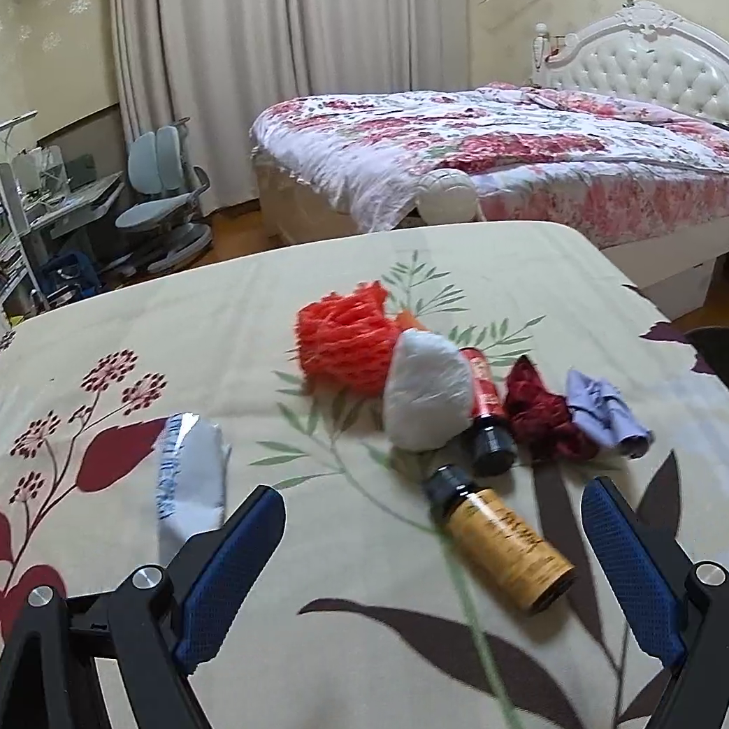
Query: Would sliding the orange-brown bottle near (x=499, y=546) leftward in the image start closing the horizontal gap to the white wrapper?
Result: yes
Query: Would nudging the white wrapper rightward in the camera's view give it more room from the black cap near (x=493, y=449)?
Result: no
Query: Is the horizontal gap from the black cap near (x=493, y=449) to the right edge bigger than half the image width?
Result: no
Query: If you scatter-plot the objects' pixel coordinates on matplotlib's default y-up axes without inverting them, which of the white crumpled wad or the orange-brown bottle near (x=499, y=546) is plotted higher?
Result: the orange-brown bottle
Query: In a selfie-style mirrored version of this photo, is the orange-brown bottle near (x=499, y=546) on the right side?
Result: no
